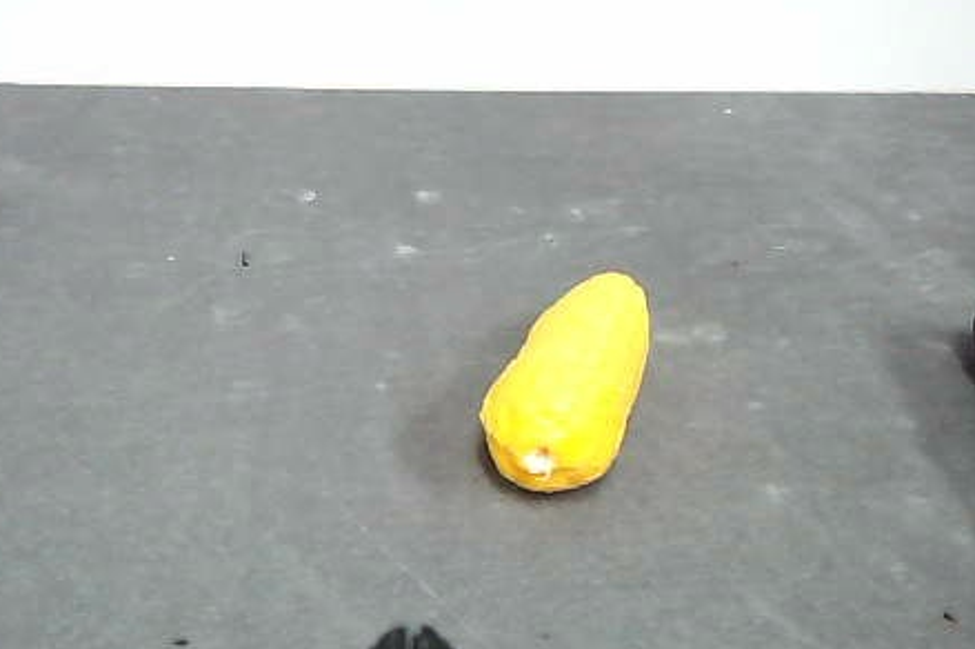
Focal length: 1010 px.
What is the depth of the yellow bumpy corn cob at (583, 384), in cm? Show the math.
Real size ≈ 4.5 cm
Edge pixels: (509, 360), (634, 401)
Size in the image = √((634 − 509)² + (401 − 360)²) = 132 px
Depth = focal length × real size ÷ size in the image = 1010 × 4.5 ÷ 132 = 34.4 cm
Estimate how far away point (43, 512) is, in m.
0.325
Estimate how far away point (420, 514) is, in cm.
33.0
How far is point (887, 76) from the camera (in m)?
0.720
